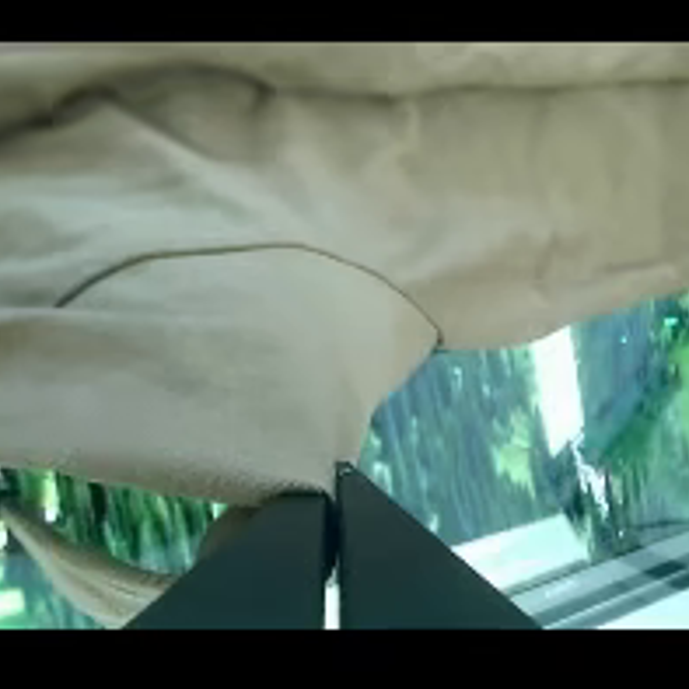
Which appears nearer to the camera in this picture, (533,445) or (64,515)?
(64,515)

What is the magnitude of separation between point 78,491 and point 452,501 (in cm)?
18.5

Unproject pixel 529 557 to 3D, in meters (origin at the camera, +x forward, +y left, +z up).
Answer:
(0.442, -0.097, -0.111)

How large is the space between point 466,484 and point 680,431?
6.12 inches

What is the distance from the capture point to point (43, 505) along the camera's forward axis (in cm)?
32.0

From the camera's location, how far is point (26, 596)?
314 millimetres

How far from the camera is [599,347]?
18.73 inches

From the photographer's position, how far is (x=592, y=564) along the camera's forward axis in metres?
0.462

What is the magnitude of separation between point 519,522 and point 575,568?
4.6 centimetres

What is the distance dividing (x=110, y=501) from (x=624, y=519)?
291 mm

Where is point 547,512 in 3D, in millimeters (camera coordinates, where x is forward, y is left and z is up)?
(450, -108, -89)

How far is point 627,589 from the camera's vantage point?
472 mm

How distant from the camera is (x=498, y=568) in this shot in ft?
1.414

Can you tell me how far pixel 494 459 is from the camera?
43.5 centimetres

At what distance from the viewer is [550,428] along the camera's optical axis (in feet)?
1.493

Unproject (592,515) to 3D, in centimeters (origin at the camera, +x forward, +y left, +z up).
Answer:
(46.6, -13.6, -9.4)

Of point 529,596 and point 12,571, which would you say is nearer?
point 12,571

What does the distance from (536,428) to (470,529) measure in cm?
6.7

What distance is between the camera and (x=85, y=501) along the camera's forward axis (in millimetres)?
329

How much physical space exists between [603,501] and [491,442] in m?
0.084
